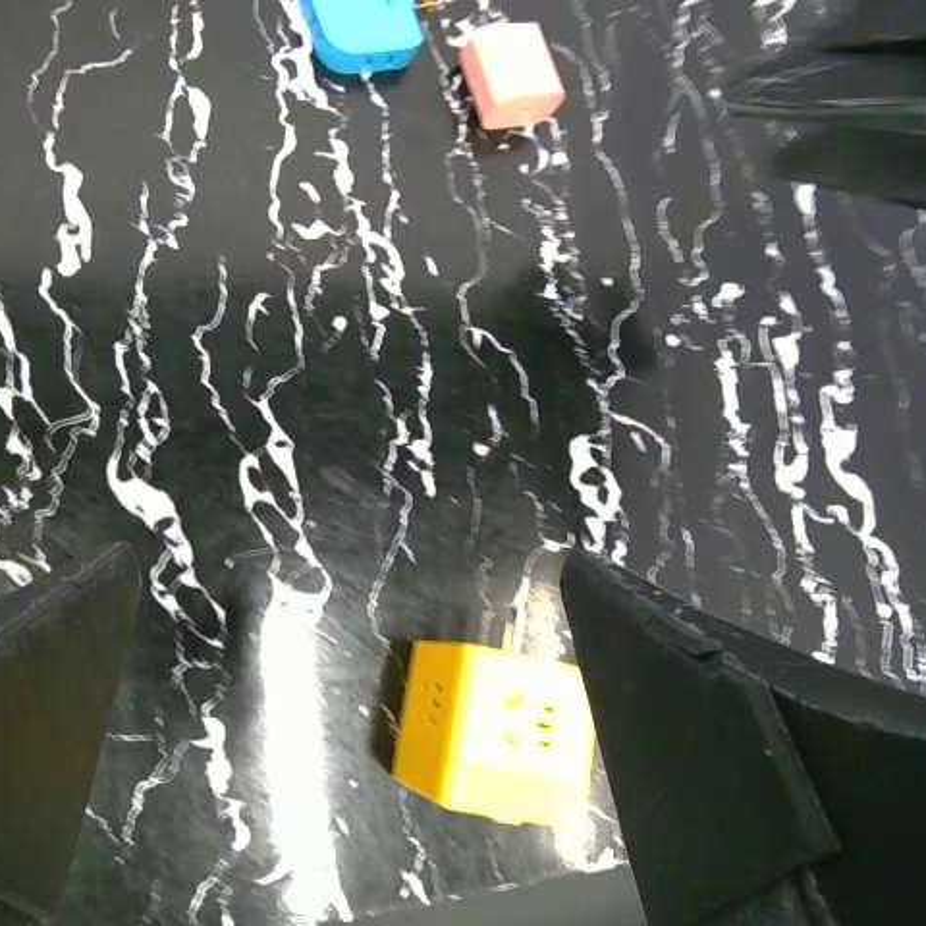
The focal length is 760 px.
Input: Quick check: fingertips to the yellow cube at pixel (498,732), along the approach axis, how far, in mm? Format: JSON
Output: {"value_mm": 24}
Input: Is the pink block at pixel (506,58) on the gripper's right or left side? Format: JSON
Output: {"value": "right"}
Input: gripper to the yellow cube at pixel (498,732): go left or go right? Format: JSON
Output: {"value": "right"}
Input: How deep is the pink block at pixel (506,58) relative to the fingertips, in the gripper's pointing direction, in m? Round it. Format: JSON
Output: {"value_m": 0.33}
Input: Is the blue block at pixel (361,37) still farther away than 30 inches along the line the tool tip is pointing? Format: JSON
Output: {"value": false}
